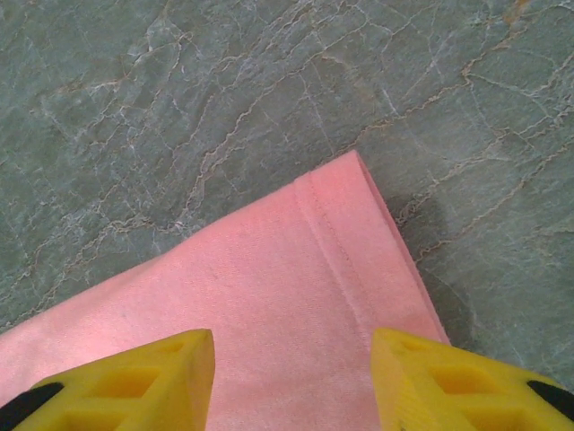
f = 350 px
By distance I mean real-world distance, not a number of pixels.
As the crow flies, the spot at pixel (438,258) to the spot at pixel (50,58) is 196mm.
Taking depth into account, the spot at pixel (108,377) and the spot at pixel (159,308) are 65mm apart.
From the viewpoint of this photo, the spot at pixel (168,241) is 145mm away.
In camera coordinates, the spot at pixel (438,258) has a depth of 115mm.
